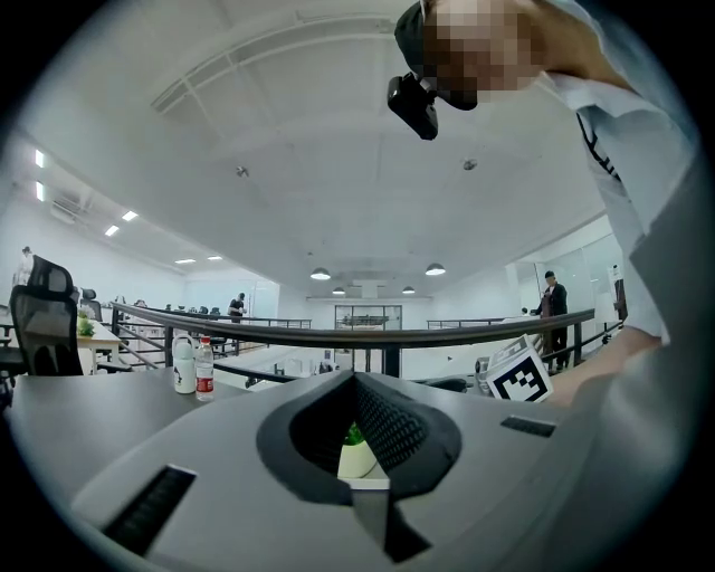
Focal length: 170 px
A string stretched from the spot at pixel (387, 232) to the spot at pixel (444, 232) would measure 1.62 m.
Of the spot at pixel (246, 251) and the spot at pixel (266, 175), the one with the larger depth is the spot at pixel (246, 251).
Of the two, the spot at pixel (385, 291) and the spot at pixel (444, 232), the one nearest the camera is the spot at pixel (444, 232).
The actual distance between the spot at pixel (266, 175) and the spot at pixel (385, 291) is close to 5.56 m.
